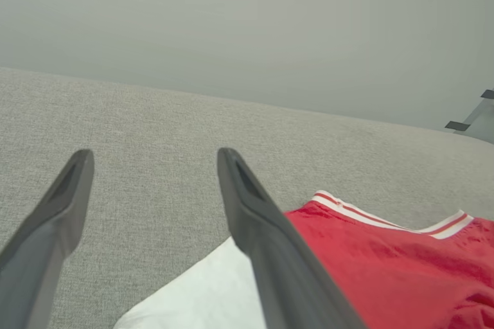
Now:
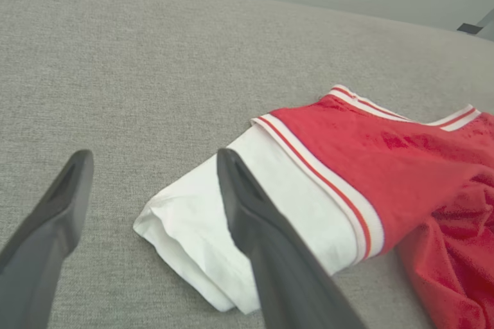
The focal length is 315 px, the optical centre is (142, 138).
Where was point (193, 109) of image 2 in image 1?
[174, 214]
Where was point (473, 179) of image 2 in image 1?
[469, 299]
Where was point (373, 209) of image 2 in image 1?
out of view
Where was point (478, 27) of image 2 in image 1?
[465, 125]
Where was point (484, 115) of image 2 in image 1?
[477, 220]
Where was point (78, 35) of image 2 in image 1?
[69, 136]
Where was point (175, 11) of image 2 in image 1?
[163, 115]
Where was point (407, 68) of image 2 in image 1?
[393, 170]
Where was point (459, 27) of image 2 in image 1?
[446, 125]
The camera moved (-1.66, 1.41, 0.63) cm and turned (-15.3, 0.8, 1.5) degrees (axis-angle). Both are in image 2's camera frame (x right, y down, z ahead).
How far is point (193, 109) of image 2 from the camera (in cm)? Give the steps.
In image 1: (174, 214)
Lens distortion: small
Without the rotation = (174, 214) rotated by (15.3, -0.8, -1.5) degrees = (170, 128)
Disparity in x = 170 - 193 = -23 px
Pixels from centre = 170 - 142 = 28 px
Depth = (focal length * move right - pixels from centre * move ahead) / disparity = (315 * (-1.66) - 28 * 0.63) / (-23) = (-522.9 - 17.64) / (-23) = -540.54 / (-23) = 23.5 cm
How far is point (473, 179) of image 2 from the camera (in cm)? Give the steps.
In image 1: (469, 299)
Lens distortion: too large to triangulate
Estimated depth ~ 18.9 cm
